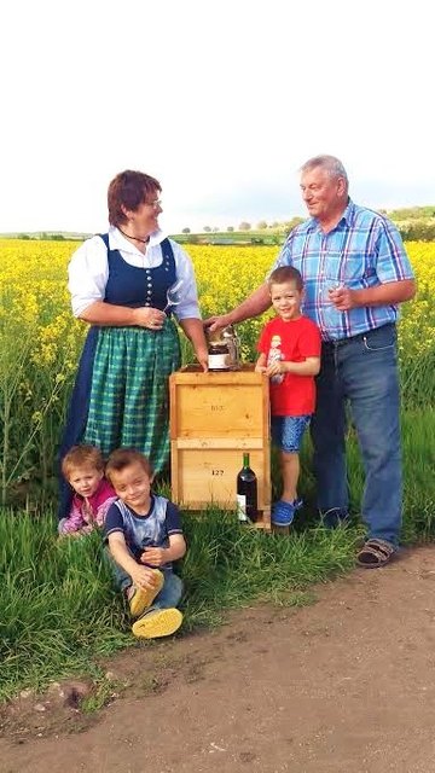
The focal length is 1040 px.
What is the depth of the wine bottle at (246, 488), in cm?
500.4
